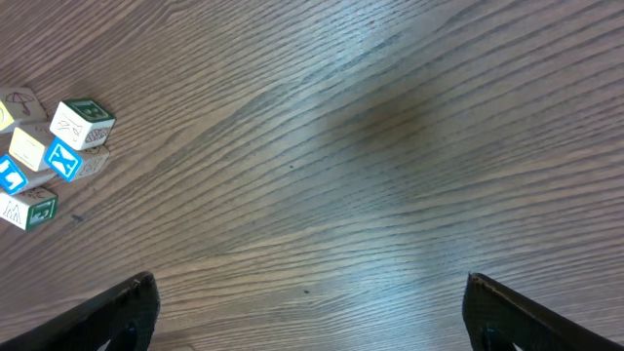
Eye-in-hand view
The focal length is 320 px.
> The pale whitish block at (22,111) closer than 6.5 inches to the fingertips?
no
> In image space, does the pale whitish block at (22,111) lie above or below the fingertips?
above
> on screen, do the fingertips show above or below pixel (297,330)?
above
